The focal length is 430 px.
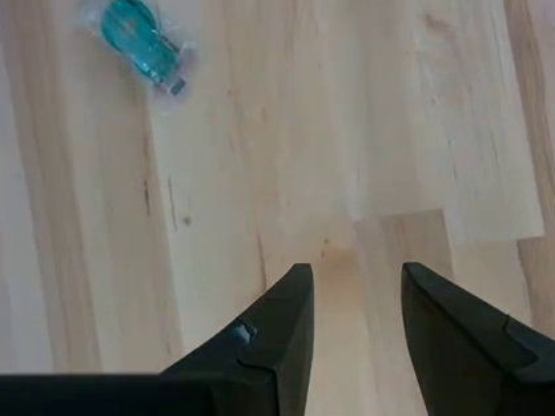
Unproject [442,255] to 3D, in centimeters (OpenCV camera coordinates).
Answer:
(7.7, 2.2, 19.4)

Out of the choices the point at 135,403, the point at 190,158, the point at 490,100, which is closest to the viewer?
the point at 135,403

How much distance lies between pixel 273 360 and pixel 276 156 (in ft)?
0.517

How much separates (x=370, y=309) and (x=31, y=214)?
0.586 ft

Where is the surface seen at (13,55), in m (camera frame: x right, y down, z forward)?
(-0.136, -0.079, 0.241)

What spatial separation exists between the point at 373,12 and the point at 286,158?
0.267 ft

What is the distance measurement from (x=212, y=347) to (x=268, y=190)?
0.149m

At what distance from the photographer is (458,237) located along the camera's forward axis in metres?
0.192

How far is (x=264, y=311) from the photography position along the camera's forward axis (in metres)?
0.078

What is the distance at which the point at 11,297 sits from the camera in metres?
0.237

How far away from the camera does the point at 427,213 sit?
7.70 inches

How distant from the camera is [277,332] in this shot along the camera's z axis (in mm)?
69

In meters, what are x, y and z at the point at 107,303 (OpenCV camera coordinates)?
(-0.084, 0.048, 0.227)

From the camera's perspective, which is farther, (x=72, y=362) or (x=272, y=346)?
(x=72, y=362)

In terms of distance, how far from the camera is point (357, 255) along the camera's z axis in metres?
0.202

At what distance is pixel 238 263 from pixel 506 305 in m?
0.127

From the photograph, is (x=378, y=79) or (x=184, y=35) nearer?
(x=378, y=79)

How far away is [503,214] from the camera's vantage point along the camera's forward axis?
0.188 m

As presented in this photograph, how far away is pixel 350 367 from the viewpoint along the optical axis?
0.201m

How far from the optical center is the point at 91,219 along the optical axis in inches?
9.04

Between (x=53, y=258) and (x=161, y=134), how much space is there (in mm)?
84

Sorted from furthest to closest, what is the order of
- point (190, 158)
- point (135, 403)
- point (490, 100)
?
point (190, 158) → point (490, 100) → point (135, 403)
